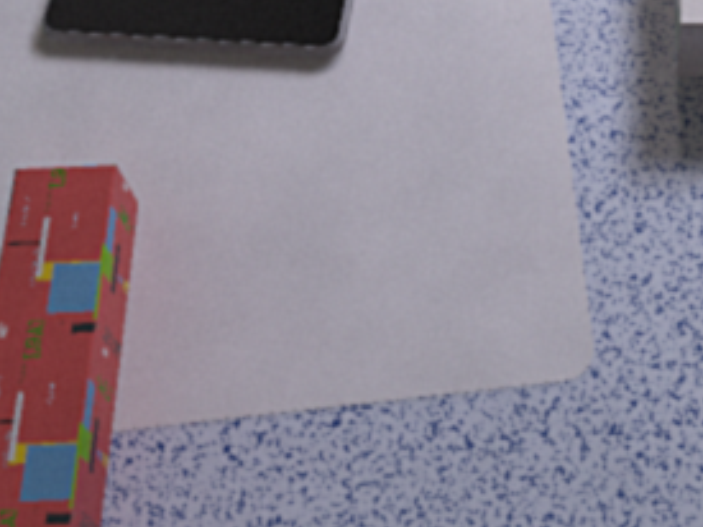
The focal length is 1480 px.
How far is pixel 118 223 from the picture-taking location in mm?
652

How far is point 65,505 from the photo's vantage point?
1.919ft

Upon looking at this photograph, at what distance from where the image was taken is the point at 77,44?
0.728m

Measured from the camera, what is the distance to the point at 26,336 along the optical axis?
0.620 meters

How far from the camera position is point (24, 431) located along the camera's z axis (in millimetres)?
601

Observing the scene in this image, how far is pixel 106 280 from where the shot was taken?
0.633 metres

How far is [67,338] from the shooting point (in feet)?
2.022

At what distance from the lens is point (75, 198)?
64.6 cm
